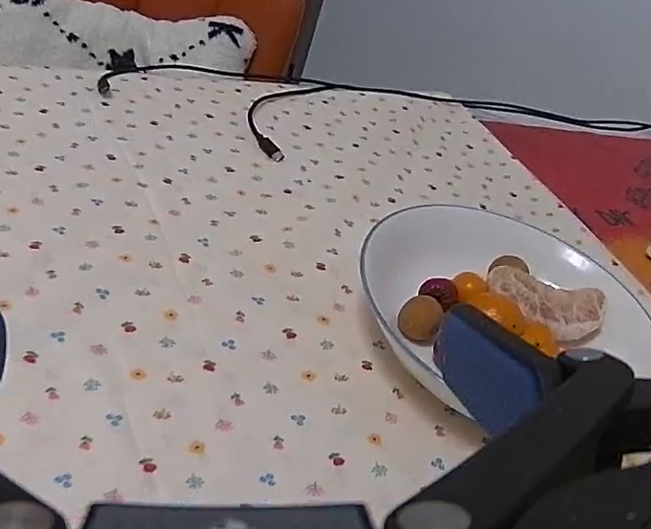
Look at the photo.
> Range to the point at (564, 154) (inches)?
29.3 inches.
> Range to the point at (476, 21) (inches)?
54.6 inches.
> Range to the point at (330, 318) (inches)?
16.0 inches.
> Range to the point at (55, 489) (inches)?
10.3 inches.
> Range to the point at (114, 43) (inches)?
33.6 inches.
